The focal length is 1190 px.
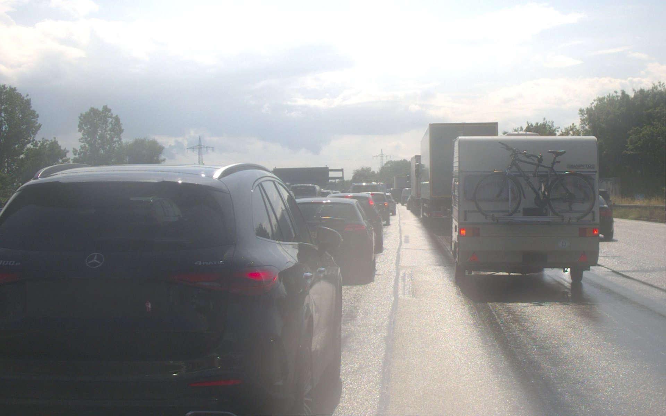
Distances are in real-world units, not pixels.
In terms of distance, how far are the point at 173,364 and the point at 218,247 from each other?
57 cm

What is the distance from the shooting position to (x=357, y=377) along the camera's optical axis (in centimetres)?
963

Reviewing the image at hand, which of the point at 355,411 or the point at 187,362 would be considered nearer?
the point at 187,362

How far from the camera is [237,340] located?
5436mm

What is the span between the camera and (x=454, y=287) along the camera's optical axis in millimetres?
17790

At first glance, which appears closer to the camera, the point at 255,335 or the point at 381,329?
the point at 255,335

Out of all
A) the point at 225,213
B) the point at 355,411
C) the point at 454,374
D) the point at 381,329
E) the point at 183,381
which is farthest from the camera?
the point at 381,329

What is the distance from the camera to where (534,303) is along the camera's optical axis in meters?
16.1

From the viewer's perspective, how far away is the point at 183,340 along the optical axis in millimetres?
5365

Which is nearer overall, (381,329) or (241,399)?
(241,399)

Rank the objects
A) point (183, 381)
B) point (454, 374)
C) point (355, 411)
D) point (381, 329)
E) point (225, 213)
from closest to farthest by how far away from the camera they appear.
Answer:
point (183, 381)
point (225, 213)
point (355, 411)
point (454, 374)
point (381, 329)

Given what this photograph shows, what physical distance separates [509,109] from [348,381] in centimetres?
3535

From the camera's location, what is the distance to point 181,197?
17.8 feet

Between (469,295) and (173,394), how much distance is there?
12456mm

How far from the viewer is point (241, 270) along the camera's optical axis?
544cm

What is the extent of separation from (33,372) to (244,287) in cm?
103

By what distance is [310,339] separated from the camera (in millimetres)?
6744

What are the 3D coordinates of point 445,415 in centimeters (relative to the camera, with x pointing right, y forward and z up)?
(79, 814, -144)

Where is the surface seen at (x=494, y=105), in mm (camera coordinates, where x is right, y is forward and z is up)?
(5995, 43669, 3600)

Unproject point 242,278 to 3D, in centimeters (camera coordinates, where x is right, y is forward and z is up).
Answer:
(-40, 542, -34)

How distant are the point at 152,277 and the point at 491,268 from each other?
1344cm

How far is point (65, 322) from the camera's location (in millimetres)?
5555

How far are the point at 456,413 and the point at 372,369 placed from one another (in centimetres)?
209
